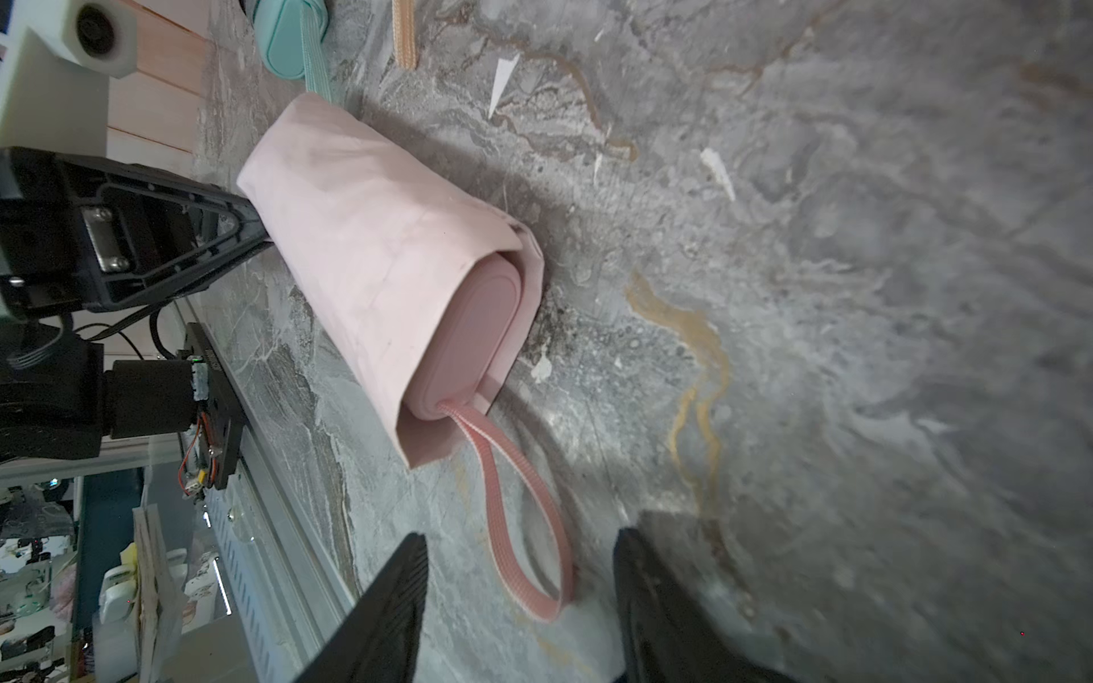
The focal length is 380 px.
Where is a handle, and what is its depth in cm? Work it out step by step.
Pixel: (541, 605)
Opposite edges: (487, 515), (549, 492)
Size in pixels = sqrt((549 - 487)^2 + (515 - 492)^2) = 66 px
True size: about 2.0 cm
Distance = focal length * true size / size in pixels = 380 * 2.0 / 66 = 11.5 cm
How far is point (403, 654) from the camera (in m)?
0.08
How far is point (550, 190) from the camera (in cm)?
12.0
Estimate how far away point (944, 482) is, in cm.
6.5
